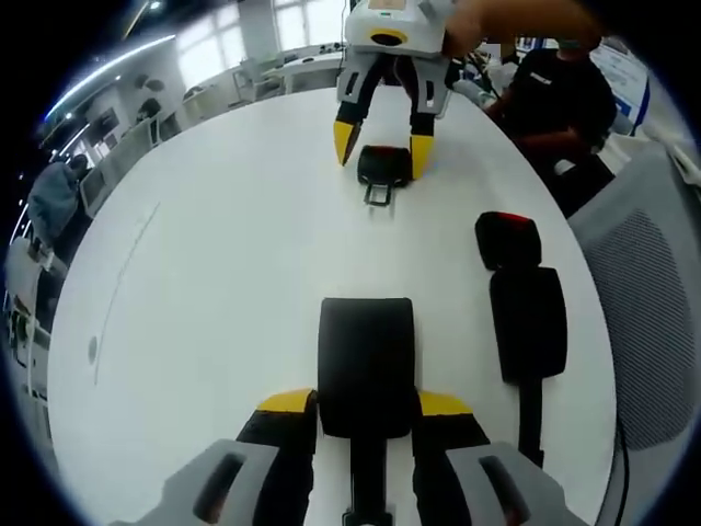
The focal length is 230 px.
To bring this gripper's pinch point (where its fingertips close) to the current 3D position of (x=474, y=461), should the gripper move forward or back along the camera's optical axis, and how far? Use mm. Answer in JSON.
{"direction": "back", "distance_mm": 70}

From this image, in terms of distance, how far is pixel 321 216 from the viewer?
0.654 ft

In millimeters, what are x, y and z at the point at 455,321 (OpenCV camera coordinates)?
(65, 29, 147)

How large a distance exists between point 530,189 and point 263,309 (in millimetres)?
325

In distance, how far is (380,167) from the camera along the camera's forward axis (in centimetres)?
19.7

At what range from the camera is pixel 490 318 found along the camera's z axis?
14.5 centimetres

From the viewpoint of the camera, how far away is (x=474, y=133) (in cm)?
29.3

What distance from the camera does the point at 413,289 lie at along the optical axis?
0.160 m

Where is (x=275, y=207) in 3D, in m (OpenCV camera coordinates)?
(-0.082, -0.071, 0.210)

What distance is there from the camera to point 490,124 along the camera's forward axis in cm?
32.7

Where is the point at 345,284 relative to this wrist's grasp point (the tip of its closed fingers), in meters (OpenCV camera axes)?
(-0.013, -0.055, 0.049)

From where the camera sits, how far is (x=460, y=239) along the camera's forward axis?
18.1 cm

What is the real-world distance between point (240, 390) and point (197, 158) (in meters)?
0.418

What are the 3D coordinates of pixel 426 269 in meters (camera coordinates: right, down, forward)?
(0.050, -0.008, 0.168)

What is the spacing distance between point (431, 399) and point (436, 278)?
94mm

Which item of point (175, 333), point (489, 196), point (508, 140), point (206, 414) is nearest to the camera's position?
point (206, 414)

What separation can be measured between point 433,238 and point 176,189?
0.378 metres

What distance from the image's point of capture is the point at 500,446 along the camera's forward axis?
0.049m

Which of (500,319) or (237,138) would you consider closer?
(500,319)

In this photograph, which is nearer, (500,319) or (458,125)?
(500,319)

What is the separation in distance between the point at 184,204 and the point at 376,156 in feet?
0.842

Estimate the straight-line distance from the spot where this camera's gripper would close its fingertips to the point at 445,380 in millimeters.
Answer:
52

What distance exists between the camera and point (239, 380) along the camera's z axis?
13.3cm

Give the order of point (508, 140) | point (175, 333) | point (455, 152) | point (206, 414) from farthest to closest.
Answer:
point (508, 140)
point (455, 152)
point (175, 333)
point (206, 414)

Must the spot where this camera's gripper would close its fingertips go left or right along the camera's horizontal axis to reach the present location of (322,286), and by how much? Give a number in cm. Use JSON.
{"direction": "left", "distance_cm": 3.0}

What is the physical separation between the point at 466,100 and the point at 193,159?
2.085ft

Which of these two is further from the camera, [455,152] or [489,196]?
[455,152]
